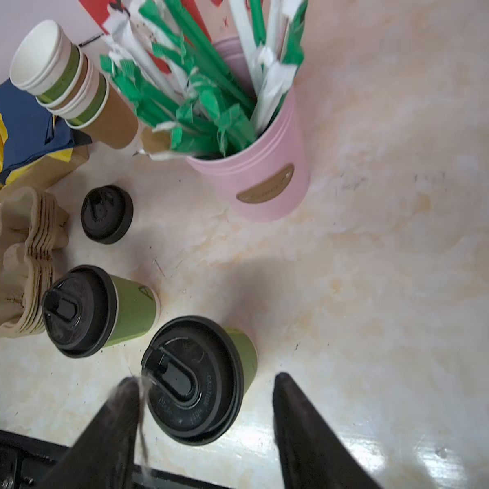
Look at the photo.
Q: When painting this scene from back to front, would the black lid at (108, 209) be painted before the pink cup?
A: yes
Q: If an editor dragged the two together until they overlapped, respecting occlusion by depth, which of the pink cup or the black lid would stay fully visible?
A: the pink cup
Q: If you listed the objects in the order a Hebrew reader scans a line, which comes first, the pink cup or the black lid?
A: the pink cup
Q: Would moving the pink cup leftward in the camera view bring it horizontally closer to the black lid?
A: yes
